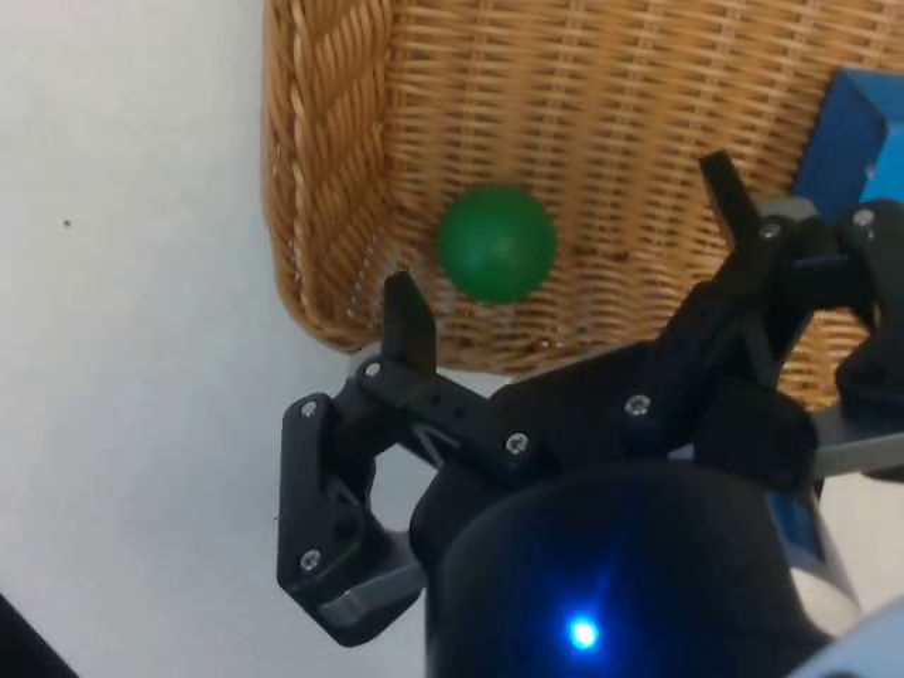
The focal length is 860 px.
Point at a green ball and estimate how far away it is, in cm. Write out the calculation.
Pixel: (496, 245)
Edges: (454, 200), (540, 286)
Size in the image = √((540 − 454)² + (286 − 200)²) = 122 px
Real size ≈ 4.5 cm
Depth = focal length × real size ÷ size in the image = 860 × 4.5 ÷ 122 = 31.7 cm
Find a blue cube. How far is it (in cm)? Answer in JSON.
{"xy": [856, 129], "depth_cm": 27.2}
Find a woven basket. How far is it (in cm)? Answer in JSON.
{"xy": [317, 170], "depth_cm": 27.7}
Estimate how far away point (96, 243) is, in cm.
35.9
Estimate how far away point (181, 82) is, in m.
0.318
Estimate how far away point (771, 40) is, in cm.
29.1
